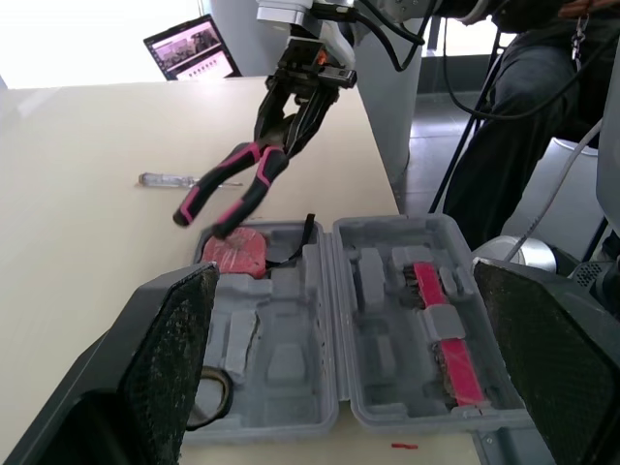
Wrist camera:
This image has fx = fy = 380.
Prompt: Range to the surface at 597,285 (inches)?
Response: 13.2 in

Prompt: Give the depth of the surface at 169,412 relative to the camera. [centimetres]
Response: 6.9 cm

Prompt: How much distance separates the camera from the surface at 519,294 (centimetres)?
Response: 8.5 cm

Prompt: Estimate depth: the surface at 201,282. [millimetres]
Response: 91 mm

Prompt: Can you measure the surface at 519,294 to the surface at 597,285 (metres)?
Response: 0.326 m

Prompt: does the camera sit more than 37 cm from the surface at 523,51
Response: yep

